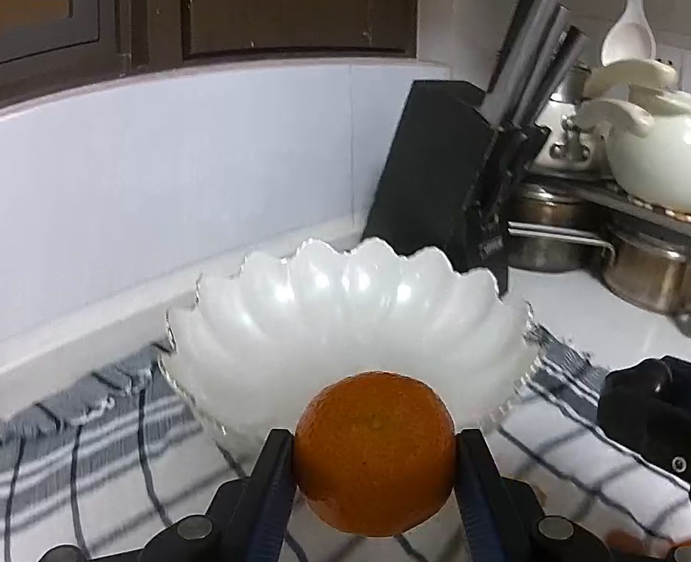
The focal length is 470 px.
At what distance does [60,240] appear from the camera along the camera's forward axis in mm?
351

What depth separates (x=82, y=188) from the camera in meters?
0.350

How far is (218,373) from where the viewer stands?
35.6 centimetres

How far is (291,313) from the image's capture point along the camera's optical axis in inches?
17.31

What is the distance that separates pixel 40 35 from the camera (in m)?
0.373

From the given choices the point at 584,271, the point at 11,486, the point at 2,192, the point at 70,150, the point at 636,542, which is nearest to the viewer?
the point at 636,542

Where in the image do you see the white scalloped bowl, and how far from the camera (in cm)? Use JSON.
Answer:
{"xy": [304, 313], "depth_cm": 44.5}

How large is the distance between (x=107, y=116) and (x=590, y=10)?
57.3 cm

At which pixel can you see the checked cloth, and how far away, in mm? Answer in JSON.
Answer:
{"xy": [1, 534], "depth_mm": 224}

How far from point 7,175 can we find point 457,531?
42.2cm

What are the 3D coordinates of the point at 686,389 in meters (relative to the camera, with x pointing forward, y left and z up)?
(0.127, -0.119, -0.035)

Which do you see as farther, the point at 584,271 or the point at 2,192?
the point at 584,271

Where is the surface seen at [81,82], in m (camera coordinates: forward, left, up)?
(0.369, 0.256, 0.196)

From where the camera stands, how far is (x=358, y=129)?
1.766 ft

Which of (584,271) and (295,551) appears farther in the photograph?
(584,271)

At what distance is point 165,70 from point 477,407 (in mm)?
428

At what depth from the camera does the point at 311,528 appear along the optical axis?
0.254m

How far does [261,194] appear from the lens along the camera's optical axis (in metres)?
0.483

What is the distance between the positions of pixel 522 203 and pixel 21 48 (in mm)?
609
